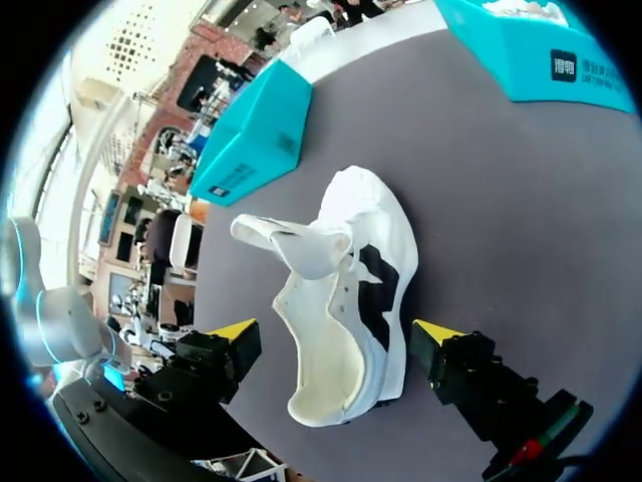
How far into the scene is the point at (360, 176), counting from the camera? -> About 23.2 centimetres
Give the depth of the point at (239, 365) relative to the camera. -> About 7.7 centimetres
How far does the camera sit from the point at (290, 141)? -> About 39.3 centimetres
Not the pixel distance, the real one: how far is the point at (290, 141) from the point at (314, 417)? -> About 45.1 centimetres
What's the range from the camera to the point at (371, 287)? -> About 18.1 centimetres
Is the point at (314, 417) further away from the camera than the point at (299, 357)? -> No
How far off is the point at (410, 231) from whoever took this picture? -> About 22.4 centimetres
